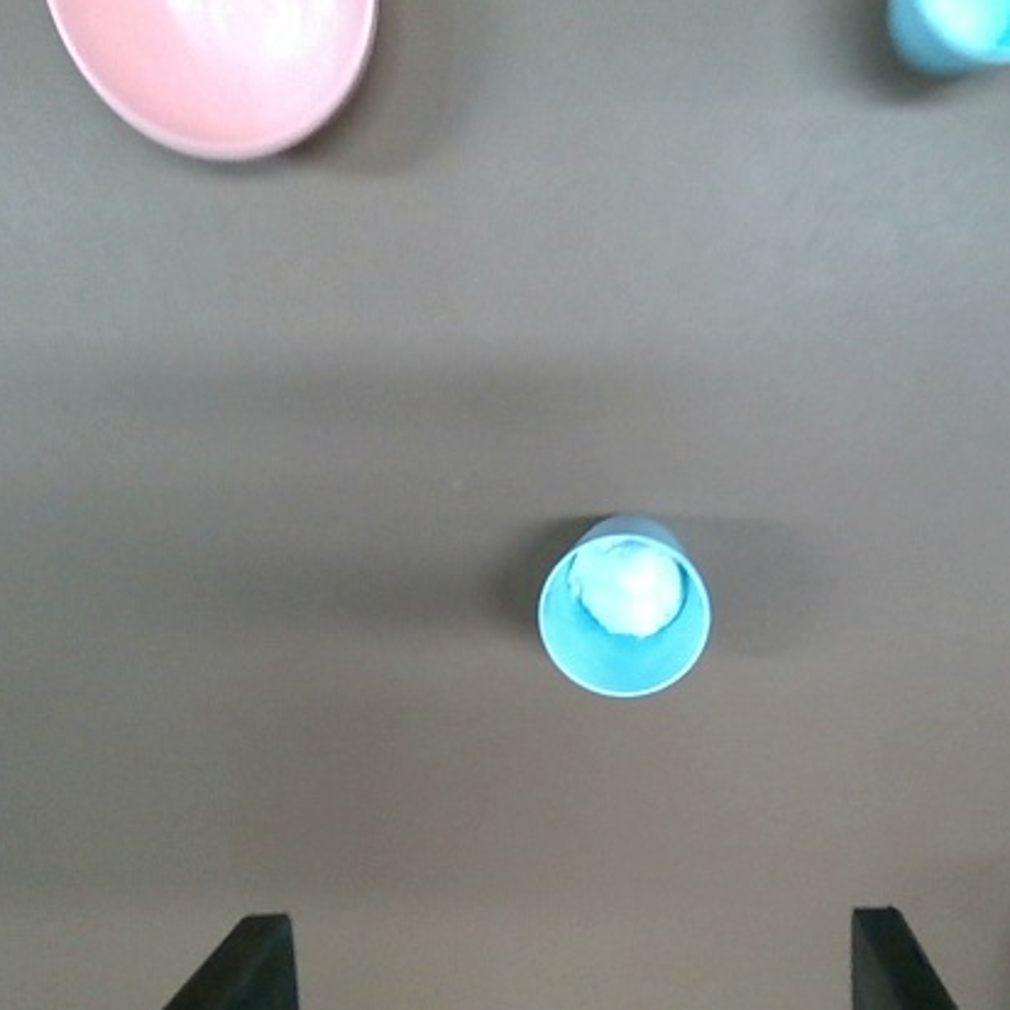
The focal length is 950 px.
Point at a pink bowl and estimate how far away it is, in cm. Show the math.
Position in the image: (218, 72)
Opposite edges: (81, 73), (360, 73)
Apparent span = 360 - 81 = 279 px
Physical span ~ 11.5 cm
Distance from the camera = focal length * physical span / apparent span = 950 * 11.5 / 279 = 39.2 cm
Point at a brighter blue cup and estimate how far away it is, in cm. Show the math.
Position in the image: (624, 600)
Opposite edges: (554, 657), (692, 565)
Apparent span = sqrt((692 - 554)**2 + (657 - 565)**2) = 166 px
Physical span ~ 8.3 cm
Distance from the camera = focal length * physical span / apparent span = 950 * 8.3 / 166 = 47.5 cm
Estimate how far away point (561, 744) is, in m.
0.534
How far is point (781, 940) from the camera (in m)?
0.568
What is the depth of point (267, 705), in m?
0.532
